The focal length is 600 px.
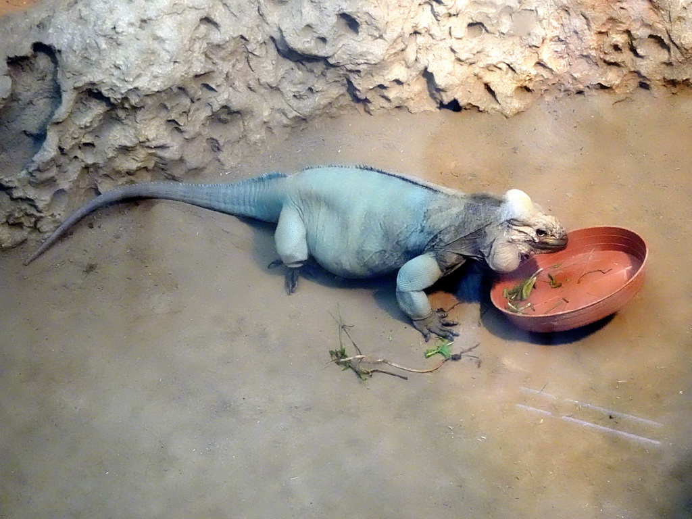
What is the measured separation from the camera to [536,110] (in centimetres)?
556

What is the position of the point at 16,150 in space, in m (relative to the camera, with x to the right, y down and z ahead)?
(-2.75, -0.91, 4.98)

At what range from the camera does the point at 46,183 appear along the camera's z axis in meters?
5.11

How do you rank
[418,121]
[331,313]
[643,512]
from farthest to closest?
[418,121] → [331,313] → [643,512]

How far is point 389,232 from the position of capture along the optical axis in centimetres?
459

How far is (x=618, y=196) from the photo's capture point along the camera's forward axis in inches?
190

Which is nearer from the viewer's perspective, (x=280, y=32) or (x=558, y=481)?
(x=558, y=481)

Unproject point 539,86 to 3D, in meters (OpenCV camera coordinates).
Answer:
(1.81, -1.62, 5.58)

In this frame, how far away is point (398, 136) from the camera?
18.4 ft

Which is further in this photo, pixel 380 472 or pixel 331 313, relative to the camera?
pixel 331 313

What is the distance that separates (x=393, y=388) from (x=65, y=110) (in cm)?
340

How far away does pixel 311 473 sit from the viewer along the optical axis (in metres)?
3.47

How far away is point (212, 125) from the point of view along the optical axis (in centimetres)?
559

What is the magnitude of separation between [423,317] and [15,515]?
2.86 metres

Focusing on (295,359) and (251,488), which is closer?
(251,488)

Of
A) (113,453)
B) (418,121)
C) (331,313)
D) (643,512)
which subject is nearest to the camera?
(643,512)

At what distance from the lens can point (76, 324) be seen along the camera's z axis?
4680 mm

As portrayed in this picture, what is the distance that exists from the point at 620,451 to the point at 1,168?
16.5 ft

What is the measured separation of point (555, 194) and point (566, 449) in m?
2.34

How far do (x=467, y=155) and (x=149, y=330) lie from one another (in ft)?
10.2

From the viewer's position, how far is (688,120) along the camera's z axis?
17.0 ft

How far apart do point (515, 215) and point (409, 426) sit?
1.65m

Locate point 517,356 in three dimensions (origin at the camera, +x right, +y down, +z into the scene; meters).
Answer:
(1.15, 0.65, 4.02)
